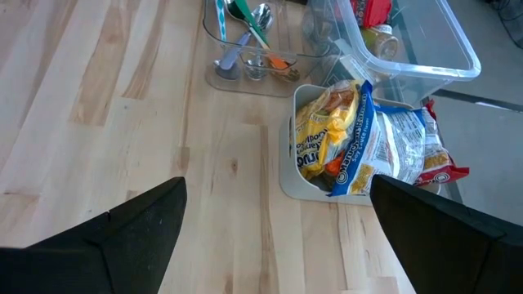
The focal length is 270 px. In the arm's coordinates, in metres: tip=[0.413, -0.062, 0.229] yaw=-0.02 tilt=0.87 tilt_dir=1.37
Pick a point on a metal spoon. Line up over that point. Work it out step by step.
Metal spoon: at (261, 16)
Spot straight below the gripper: (227, 253)
Offset right in the image ≈ 0.034 m
Offset up in the image ≈ 0.391 m
Image right, in the arm's axes = (cos(yaw), sin(yaw)) = (cos(-0.02), sin(-0.02)) = (1.000, -0.020)
Image up, in the arm's axes = (-sin(yaw), cos(yaw)) = (0.020, 1.000)
Move = offset right * image right + offset up * image up = 0.034 * (1.000, -0.020) + 0.391 * (0.020, 1.000) = (0.042, 0.390) m
Target = tip + move = (0.413, -0.062) + (0.042, 0.390) = (0.455, 0.328) m
Length of the move = sqrt(0.042^2 + 0.390^2) = 0.392 m
Lined up before the move (within 0.02 m)? 0.392 >= 0.02, so no
